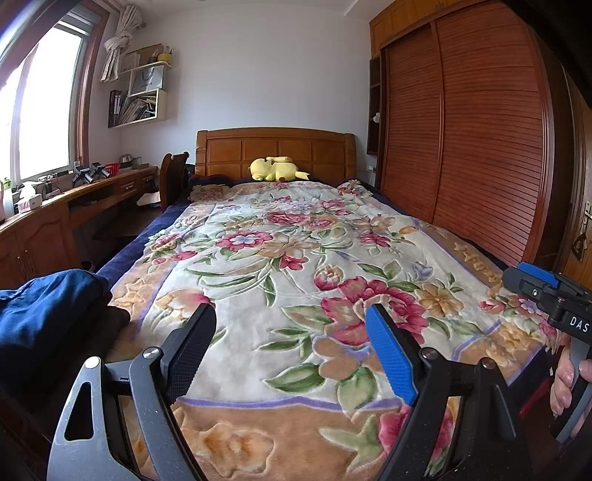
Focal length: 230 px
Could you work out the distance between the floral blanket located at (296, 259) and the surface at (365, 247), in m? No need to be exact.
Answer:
about 0.28 m
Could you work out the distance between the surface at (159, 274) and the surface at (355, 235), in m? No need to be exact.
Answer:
about 0.73 m
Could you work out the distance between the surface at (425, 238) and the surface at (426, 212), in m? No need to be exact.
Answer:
about 0.50 m
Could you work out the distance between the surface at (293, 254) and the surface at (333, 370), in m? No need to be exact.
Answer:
about 0.46 m
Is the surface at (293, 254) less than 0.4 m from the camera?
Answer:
no
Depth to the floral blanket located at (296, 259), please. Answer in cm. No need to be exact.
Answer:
about 72 cm
